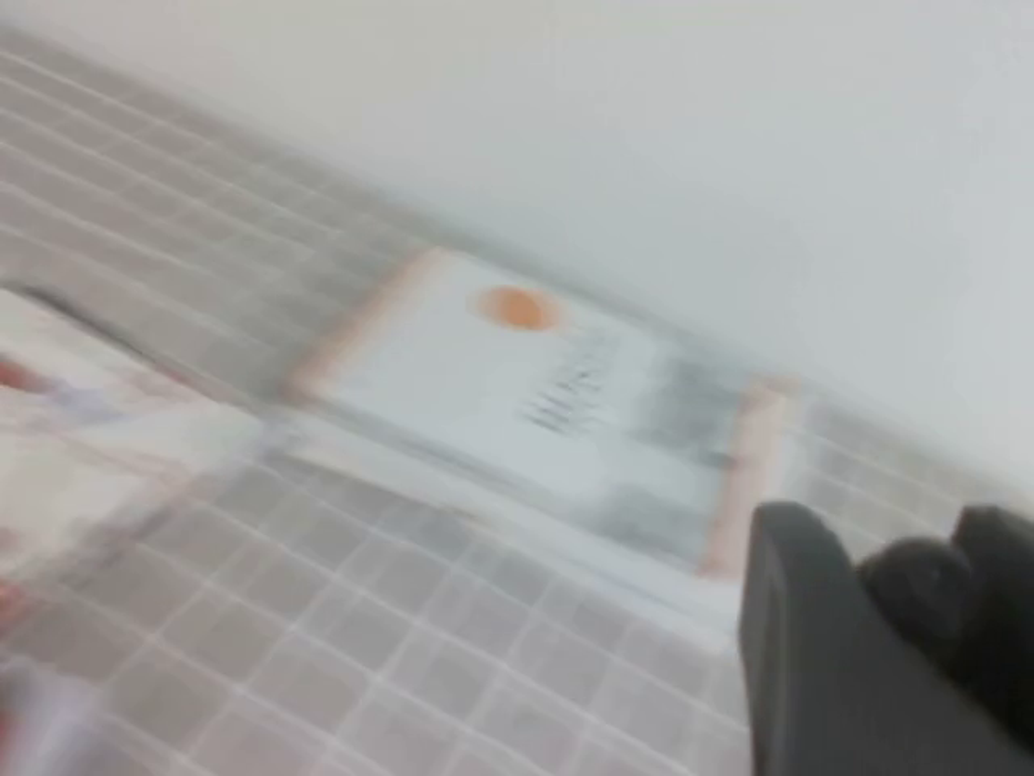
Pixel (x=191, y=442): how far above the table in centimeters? 1.8 cm
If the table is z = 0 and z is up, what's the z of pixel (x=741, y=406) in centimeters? 4.2 cm
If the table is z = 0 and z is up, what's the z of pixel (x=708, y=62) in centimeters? 19.8 cm
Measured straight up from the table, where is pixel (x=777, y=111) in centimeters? 18.6 cm
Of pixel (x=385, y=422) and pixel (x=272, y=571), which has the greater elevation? pixel (x=385, y=422)
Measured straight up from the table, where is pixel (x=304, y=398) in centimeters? 2.9 cm
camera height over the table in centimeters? 39.0 cm
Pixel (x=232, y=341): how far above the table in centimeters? 0.0 cm
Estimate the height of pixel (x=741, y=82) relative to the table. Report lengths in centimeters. 19.4 cm
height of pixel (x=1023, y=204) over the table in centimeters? 19.2 cm
